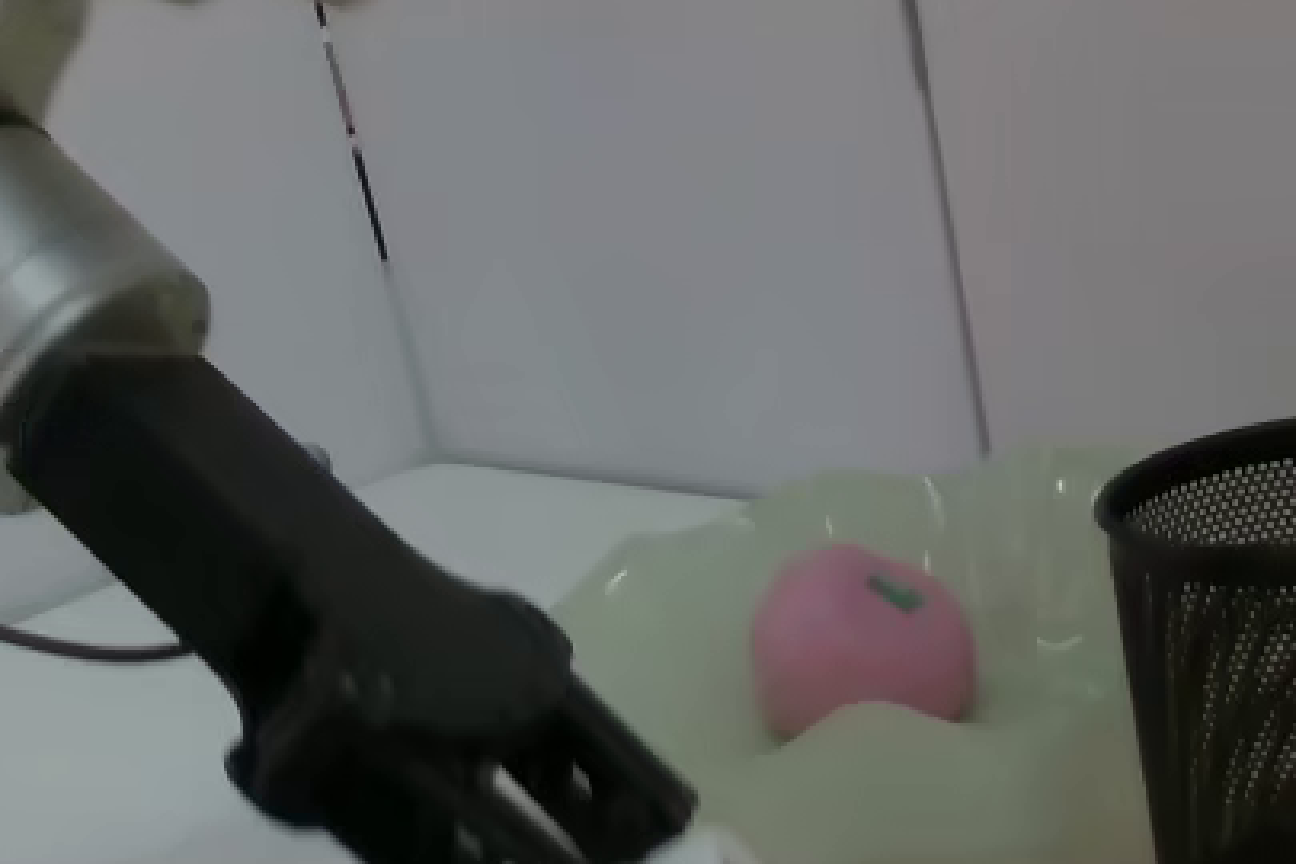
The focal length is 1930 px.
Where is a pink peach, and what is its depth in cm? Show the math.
Location: (862, 644)
Edges: (753, 649), (969, 625)
Span in pixels = √((969 − 753)² + (649 − 625)²) = 217 px
Actual span ≈ 6.0 cm
Distance = focal length × actual span / span in pixels = 1930 × 6.0 / 217 = 53.4 cm
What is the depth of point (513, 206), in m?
0.92
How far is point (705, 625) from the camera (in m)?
0.60
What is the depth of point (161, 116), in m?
0.97
